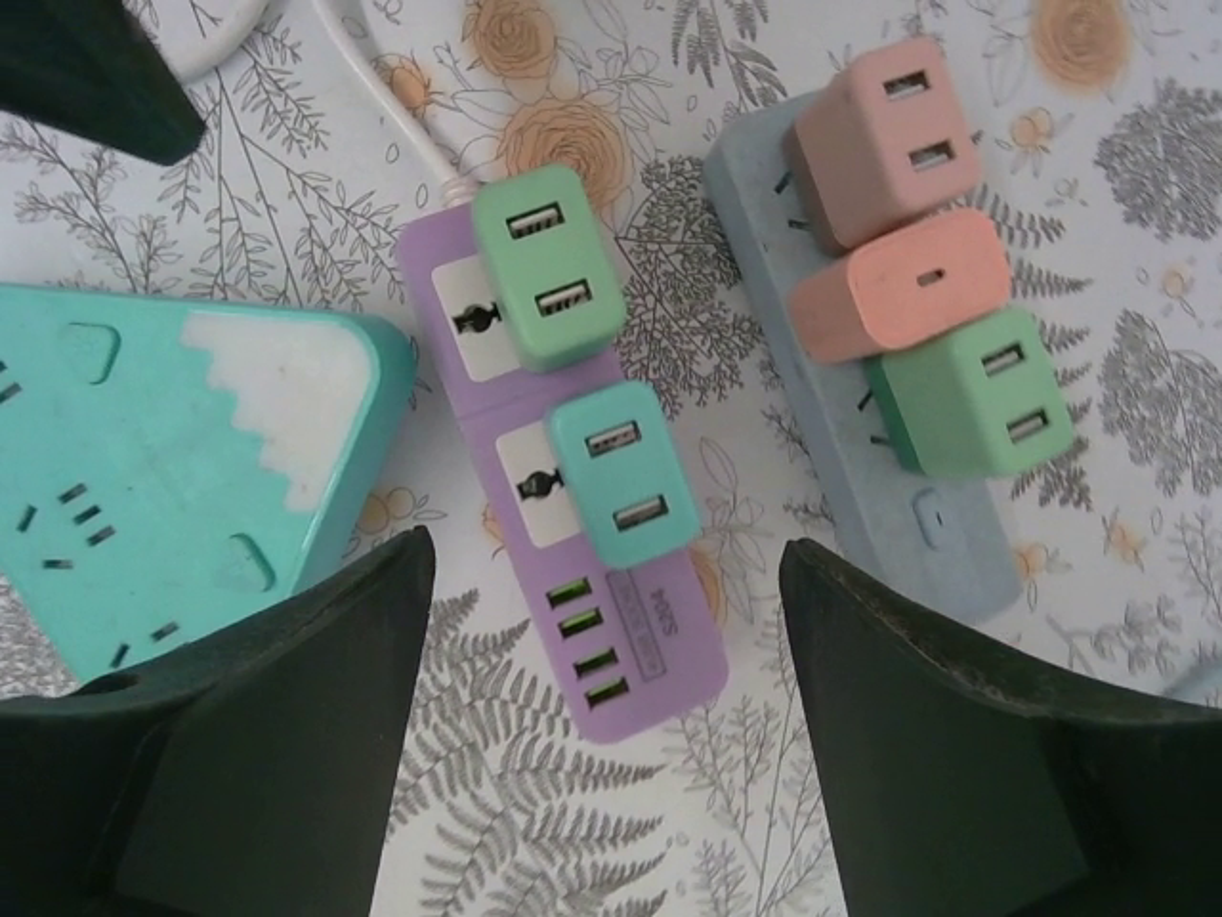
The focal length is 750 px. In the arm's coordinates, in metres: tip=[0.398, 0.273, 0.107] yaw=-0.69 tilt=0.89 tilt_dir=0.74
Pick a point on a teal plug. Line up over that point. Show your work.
Teal plug: pixel (621, 474)
Going straight down, the gripper lands at: (591, 541)
Offset right in the image ~ 0.007 m
Offset up in the image ~ 0.015 m
Image right, in the arm's axes = (cos(yaw), sin(yaw)) = (cos(-0.69), sin(-0.69)) = (0.771, -0.637)
Image up, in the arm's axes = (-sin(yaw), cos(yaw)) = (0.637, 0.771)
Move = offset right * image right + offset up * image up = 0.007 * (0.771, -0.637) + 0.015 * (0.637, 0.771) = (0.015, 0.007) m
Target = tip + move = (0.398, 0.273) + (0.015, 0.007) = (0.413, 0.280) m
Length of the move = sqrt(0.015**2 + 0.007**2) = 0.017 m
Lined up before the move (within 0.02 m)? 0.017 < 0.02, so yes
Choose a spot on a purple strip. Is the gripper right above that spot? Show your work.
Purple strip: pixel (640, 660)
Going straight down, the gripper lands at: (591, 541)
Offset right in the image ~ 0.022 m
Offset up in the image ~ -0.039 m
Image right, in the arm's axes = (cos(yaw), sin(yaw)) = (cos(-0.69), sin(-0.69)) = (0.771, -0.637)
Image up, in the arm's axes = (-sin(yaw), cos(yaw)) = (0.637, 0.771)
Move = offset right * image right + offset up * image up = 0.022 * (0.771, -0.637) + (-0.039) * (0.637, 0.771) = (-0.008, -0.044) m
Target = tip + move = (0.398, 0.273) + (-0.008, -0.044) = (0.390, 0.229) m
Length of the move = sqrt((-0.008)**2 + (-0.044)**2) = 0.045 m
Lined up (within 0.02 m)? 0.045 >= 0.02, so no
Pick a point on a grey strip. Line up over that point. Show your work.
Grey strip: pixel (955, 564)
Going straight down, the gripper lands at: (591, 541)
Offset right in the image ~ 0.122 m
Offset up in the image ~ -0.013 m
Image right, in the arm's axes = (cos(yaw), sin(yaw)) = (cos(-0.69), sin(-0.69)) = (0.771, -0.637)
Image up, in the arm's axes = (-sin(yaw), cos(yaw)) = (0.637, 0.771)
Move = offset right * image right + offset up * image up = 0.122 * (0.771, -0.637) + (-0.013) * (0.637, 0.771) = (0.086, -0.088) m
Target = tip + move = (0.398, 0.273) + (0.086, -0.088) = (0.484, 0.185) m
Length of the move = sqrt(0.086**2 + (-0.088)**2) = 0.123 m
Lined up before the move (within 0.02 m)? 0.123 >= 0.02, so no
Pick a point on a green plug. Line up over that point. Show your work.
Green plug: pixel (545, 268)
Going straight down, the gripper lands at: (591, 541)
Offset right in the image ~ -0.011 m
Offset up in the image ~ 0.061 m
Image right, in the arm's axes = (cos(yaw), sin(yaw)) = (cos(-0.69), sin(-0.69)) = (0.771, -0.637)
Image up, in the arm's axes = (-sin(yaw), cos(yaw)) = (0.637, 0.771)
Move = offset right * image right + offset up * image up = -0.011 * (0.771, -0.637) + 0.061 * (0.637, 0.771) = (0.030, 0.054) m
Target = tip + move = (0.398, 0.273) + (0.030, 0.054) = (0.428, 0.327) m
Length of the move = sqrt(0.030**2 + 0.054**2) = 0.062 m
Lined up before the move (within 0.02 m)? 0.062 >= 0.02, so no
